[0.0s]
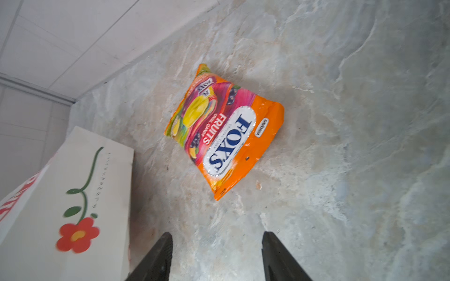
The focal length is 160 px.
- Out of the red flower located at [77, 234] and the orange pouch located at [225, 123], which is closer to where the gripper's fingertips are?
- the orange pouch
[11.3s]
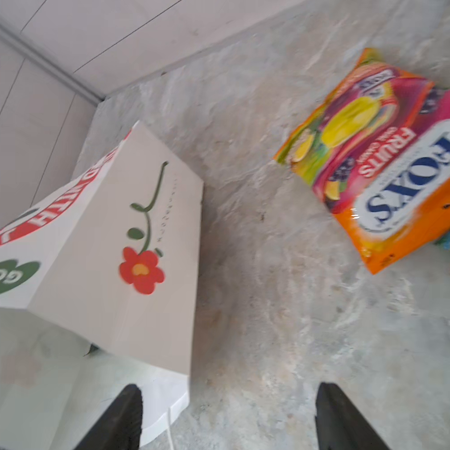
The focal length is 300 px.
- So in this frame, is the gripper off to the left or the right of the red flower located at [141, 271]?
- right
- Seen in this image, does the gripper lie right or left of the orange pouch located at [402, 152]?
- left
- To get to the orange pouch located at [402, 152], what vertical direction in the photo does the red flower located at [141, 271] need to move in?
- up
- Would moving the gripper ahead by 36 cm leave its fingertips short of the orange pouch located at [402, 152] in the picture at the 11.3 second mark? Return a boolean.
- false
